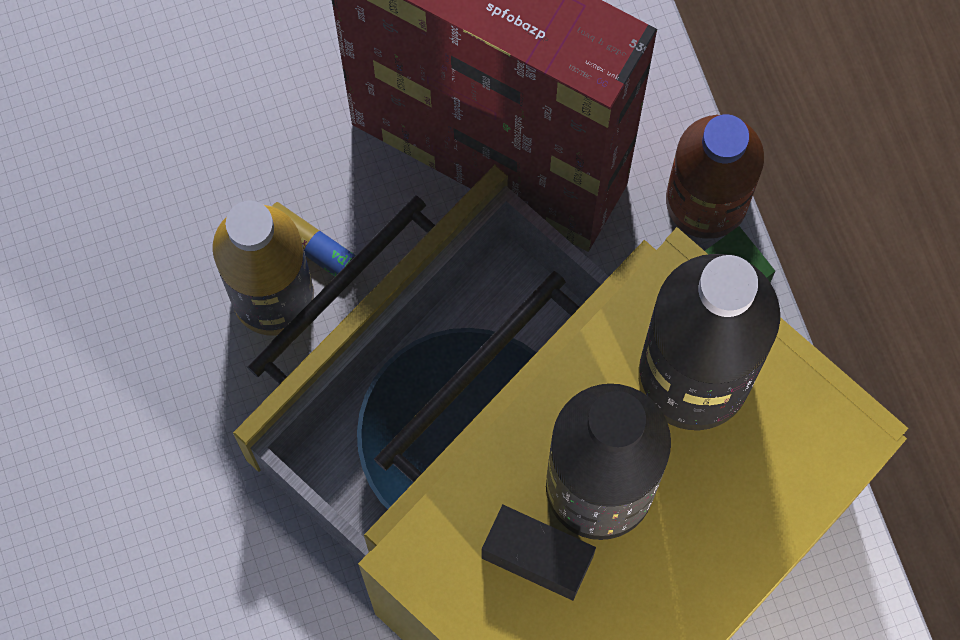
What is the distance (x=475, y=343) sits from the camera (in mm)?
1598

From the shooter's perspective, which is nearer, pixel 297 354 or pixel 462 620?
pixel 462 620

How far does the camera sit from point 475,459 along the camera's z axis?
1.398m

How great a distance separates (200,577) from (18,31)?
0.429 meters

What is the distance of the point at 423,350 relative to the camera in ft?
5.230

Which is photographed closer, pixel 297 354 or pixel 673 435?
pixel 673 435

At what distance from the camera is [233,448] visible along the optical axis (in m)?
1.630

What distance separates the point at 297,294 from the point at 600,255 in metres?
0.227

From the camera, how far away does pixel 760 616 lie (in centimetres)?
159.9

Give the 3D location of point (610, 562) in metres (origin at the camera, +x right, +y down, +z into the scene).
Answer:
(0.078, 0.144, 1.382)

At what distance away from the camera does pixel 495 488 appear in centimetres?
139.3

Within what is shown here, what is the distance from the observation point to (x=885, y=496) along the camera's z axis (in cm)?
225.9

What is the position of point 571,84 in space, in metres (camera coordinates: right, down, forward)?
(0.054, -0.140, 1.380)

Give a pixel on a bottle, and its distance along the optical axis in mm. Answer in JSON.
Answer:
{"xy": [714, 176], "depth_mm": 1564}

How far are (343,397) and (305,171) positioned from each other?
17.6cm

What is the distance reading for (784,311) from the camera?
165.5 cm

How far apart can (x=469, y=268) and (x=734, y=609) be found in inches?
14.78
